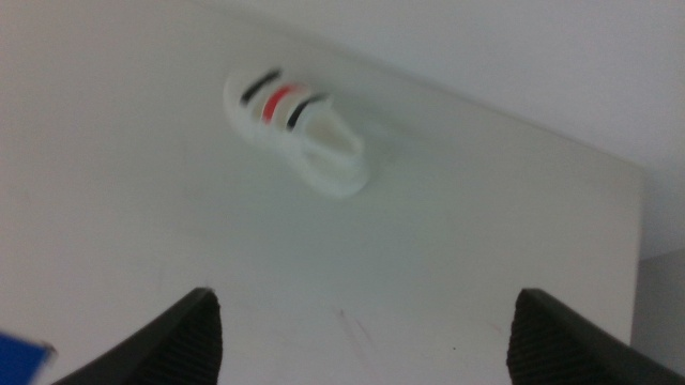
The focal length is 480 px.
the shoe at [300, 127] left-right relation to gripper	left
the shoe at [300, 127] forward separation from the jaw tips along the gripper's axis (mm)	229
